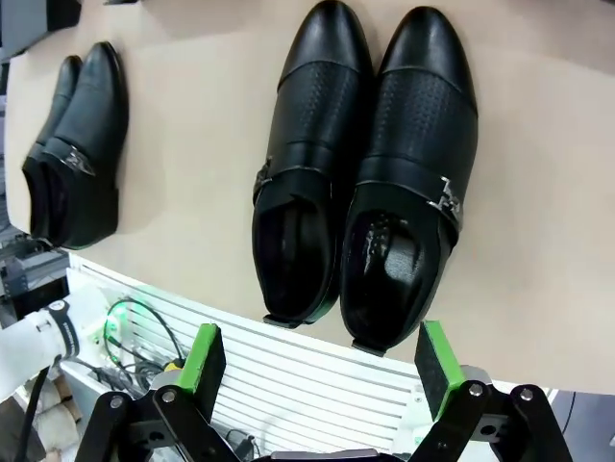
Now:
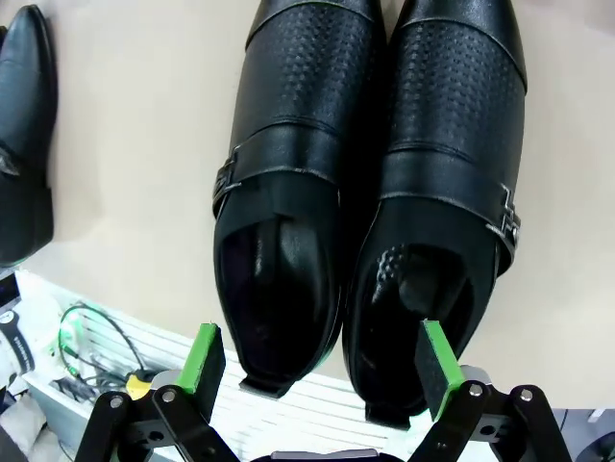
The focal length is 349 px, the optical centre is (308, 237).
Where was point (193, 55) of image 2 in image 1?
[239, 92]
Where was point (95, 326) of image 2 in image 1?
[140, 319]
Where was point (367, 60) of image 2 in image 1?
[356, 99]
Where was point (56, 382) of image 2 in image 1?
[95, 372]
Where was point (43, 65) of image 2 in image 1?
[116, 91]
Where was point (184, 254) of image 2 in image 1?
[229, 242]
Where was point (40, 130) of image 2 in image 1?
[113, 142]
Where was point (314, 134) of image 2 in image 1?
[318, 148]
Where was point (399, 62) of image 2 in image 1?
[377, 99]
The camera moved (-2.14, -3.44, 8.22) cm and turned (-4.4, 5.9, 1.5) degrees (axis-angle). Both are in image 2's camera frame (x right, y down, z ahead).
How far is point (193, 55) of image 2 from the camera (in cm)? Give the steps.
Same point in image 1: (239, 92)
Lens distortion: too large to triangulate
Depth by eye ≈ 22.0 cm
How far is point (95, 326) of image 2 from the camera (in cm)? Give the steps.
Same point in image 1: (140, 319)
Lens distortion: too large to triangulate
Depth by eye ≈ 55.5 cm
